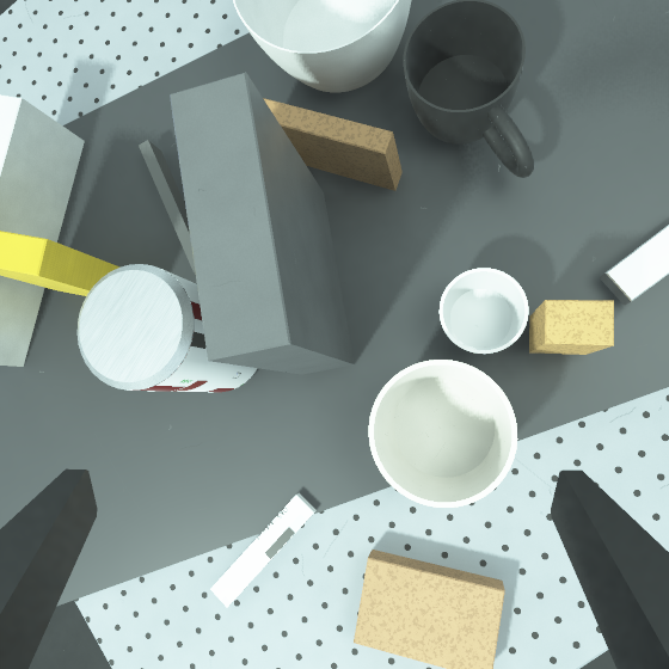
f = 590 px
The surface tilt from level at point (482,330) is 0°.
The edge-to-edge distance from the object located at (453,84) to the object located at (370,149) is 2.7 centimeters.
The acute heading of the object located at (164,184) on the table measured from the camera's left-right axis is 65°.
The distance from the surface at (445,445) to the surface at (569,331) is 11.4 centimeters.
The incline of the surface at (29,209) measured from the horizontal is 90°.
